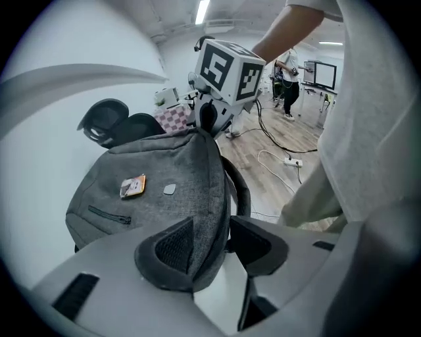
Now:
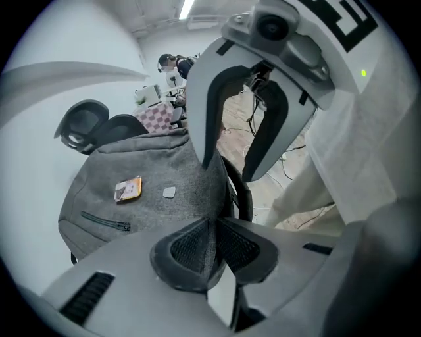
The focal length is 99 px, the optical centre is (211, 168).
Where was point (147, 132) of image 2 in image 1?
[162, 133]
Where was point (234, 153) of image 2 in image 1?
[248, 157]
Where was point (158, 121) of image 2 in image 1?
[175, 122]
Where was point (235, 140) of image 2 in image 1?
[250, 144]
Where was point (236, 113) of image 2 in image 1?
[253, 117]
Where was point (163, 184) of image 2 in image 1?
[165, 182]
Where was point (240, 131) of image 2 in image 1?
[256, 135]
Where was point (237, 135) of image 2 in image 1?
[252, 139]
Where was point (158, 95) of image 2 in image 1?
[177, 97]
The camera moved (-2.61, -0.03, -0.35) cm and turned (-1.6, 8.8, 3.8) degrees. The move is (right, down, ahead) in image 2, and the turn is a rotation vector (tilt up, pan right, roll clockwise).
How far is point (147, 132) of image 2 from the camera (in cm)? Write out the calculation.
Match in image 1: (162, 133)
Lens distortion: too large to triangulate
Estimated depth ≈ 41.1 cm
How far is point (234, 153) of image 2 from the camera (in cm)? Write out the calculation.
Match in image 1: (248, 157)
Lens distortion: small
With the camera's turn undone = (248, 157) rotated by (1.6, -8.8, -3.8) degrees = (231, 153)
Parallax in x = 231 - 234 = -3 px, too small to triangulate
Estimated depth ≈ 128.3 cm
